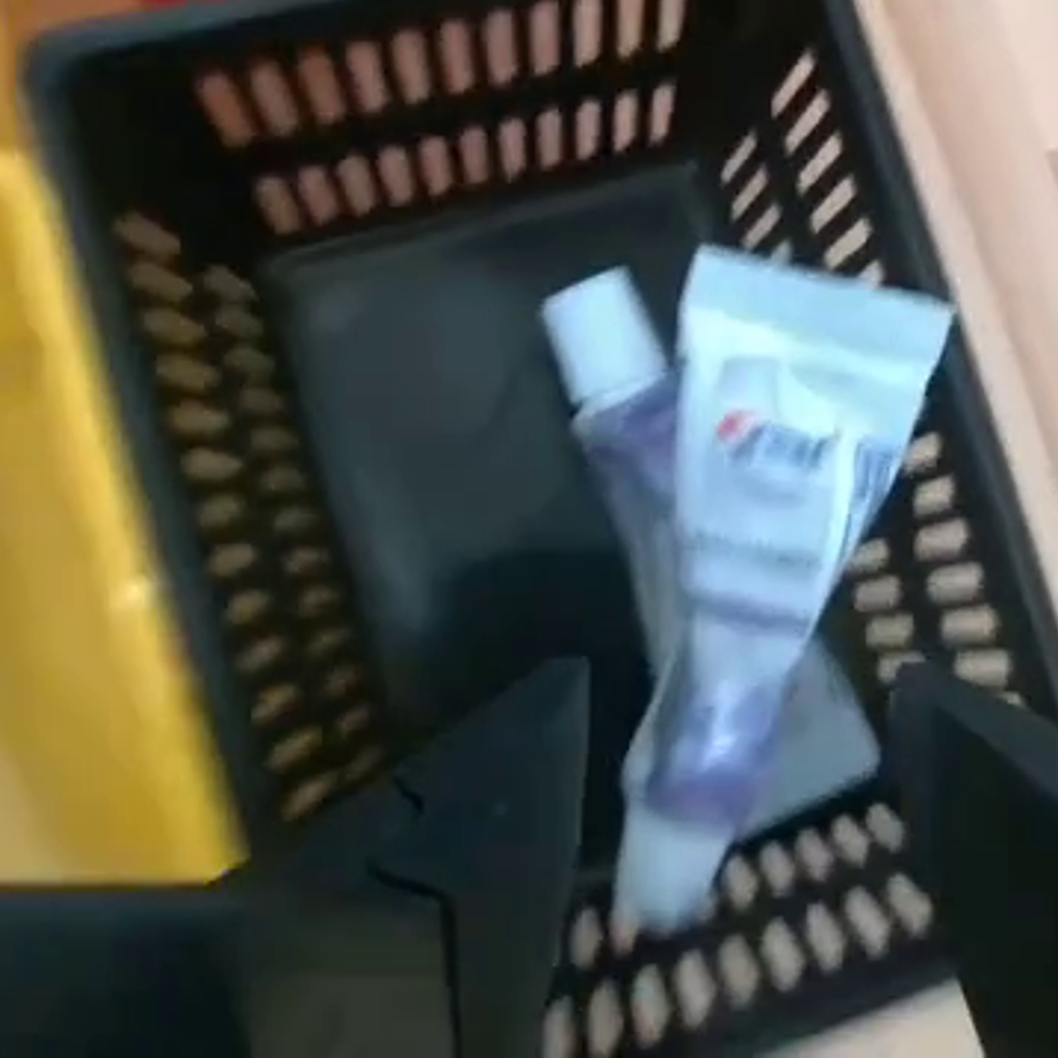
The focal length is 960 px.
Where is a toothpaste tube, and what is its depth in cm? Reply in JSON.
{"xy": [811, 347], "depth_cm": 13.3}
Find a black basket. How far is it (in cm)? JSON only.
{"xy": [353, 166], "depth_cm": 15.7}
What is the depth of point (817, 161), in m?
0.152
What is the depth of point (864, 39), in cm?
13.9
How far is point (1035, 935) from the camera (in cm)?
7.5
